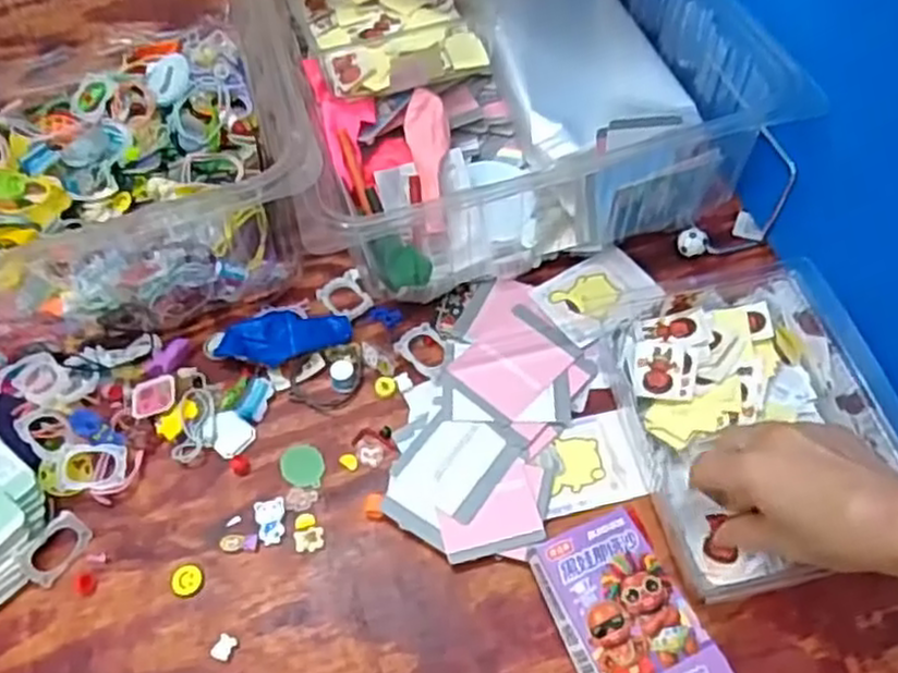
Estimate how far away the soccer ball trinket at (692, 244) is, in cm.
61.9
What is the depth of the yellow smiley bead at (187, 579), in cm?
49.5
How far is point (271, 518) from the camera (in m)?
0.512
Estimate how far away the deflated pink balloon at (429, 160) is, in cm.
59.1
